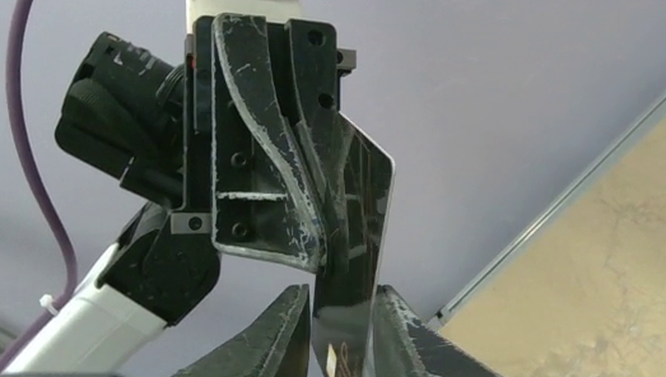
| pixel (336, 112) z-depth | 22.8 centimetres |
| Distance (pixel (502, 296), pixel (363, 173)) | 52.1 centimetres |
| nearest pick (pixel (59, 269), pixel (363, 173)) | pixel (363, 173) |
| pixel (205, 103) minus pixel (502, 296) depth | -43.1 centimetres |
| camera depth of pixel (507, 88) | 69.2 centimetres |
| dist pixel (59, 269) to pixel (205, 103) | 53.6 centimetres |
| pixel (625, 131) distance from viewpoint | 71.6 centimetres |
